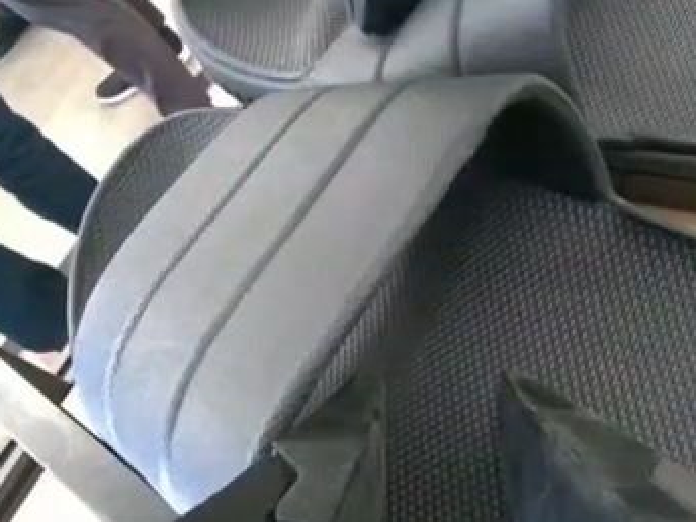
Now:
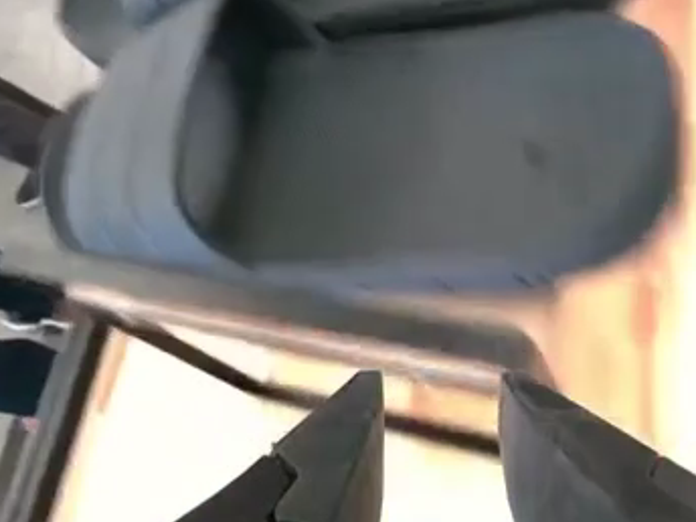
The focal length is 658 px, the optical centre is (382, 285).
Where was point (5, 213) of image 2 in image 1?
[79, 103]
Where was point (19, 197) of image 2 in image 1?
[98, 91]
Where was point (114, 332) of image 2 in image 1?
hidden
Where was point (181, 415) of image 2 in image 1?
hidden
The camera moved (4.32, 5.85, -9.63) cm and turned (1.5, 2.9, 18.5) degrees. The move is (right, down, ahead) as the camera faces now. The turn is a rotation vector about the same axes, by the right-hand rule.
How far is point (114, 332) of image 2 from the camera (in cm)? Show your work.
Match in image 1: hidden, so can't triangulate
Depth by eye ≈ 44.7 cm
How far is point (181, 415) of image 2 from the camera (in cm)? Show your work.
Match in image 1: hidden, so can't triangulate
Depth by eye ≈ 40.4 cm
